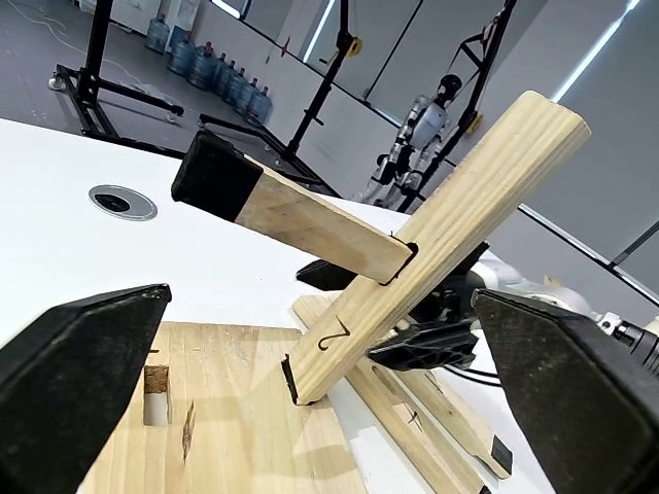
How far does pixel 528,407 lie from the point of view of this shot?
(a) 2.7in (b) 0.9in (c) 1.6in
(a) 2.7in
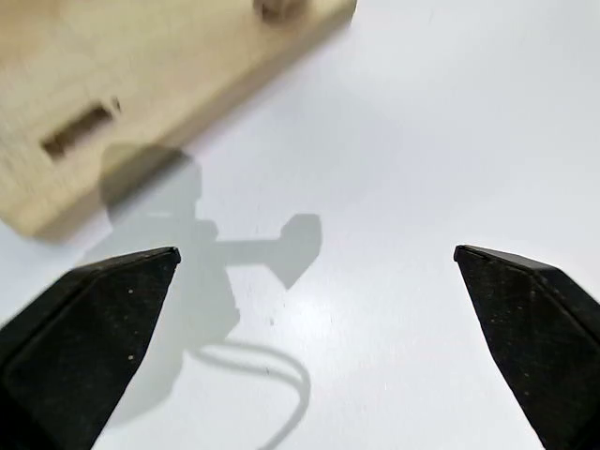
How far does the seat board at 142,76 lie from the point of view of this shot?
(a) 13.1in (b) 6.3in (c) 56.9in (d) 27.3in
(b) 6.3in
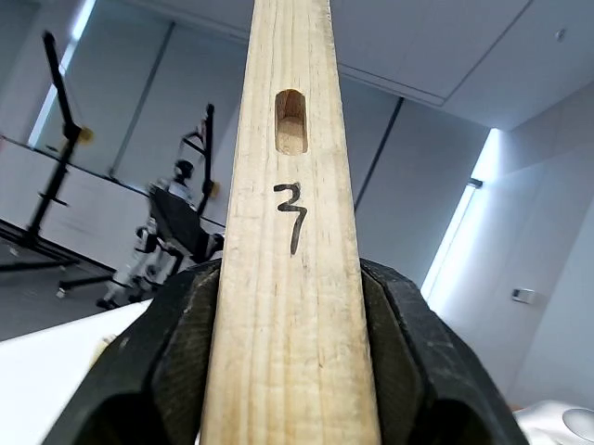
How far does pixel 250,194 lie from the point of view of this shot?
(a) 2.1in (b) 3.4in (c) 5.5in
(b) 3.4in
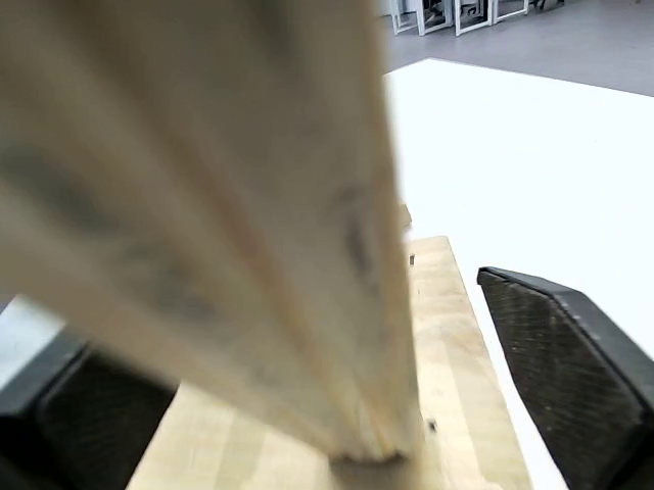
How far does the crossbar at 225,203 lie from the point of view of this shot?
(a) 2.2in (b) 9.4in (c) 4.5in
(a) 2.2in
